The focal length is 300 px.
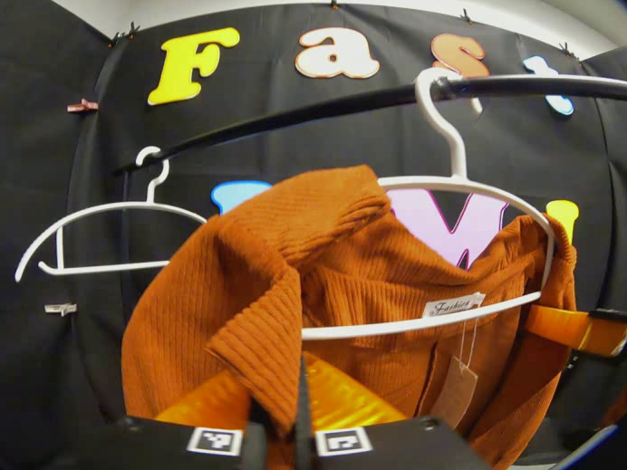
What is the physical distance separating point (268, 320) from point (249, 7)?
1161 millimetres

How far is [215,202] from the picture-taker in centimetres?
70.8

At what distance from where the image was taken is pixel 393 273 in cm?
19.1

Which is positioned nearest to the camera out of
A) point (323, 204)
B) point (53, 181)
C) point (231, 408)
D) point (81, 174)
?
point (231, 408)

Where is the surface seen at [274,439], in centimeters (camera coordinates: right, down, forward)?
(-1.0, 7.8, 7.3)

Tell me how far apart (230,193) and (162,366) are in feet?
2.06

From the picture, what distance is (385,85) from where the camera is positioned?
686mm

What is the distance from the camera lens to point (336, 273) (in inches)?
7.41

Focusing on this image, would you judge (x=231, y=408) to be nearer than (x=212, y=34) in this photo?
Yes

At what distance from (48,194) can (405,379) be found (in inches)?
38.43

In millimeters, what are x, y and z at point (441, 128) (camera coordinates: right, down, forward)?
(86, -77, 165)

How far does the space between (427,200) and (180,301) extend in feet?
2.11

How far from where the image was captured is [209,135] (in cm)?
29.1

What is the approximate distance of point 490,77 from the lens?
0.481 ft

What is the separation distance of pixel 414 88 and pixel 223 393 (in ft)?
0.75

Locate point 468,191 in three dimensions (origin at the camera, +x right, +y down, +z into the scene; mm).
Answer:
(103, -31, 170)

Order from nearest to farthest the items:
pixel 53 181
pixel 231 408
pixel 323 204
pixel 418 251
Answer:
pixel 231 408 < pixel 323 204 < pixel 418 251 < pixel 53 181

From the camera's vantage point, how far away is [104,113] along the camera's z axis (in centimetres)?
70.9

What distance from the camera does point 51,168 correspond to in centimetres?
58.4

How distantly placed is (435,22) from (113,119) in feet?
3.80

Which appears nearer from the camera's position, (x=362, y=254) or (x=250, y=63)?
(x=362, y=254)

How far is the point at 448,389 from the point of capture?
0.21 m

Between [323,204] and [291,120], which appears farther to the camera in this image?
[291,120]
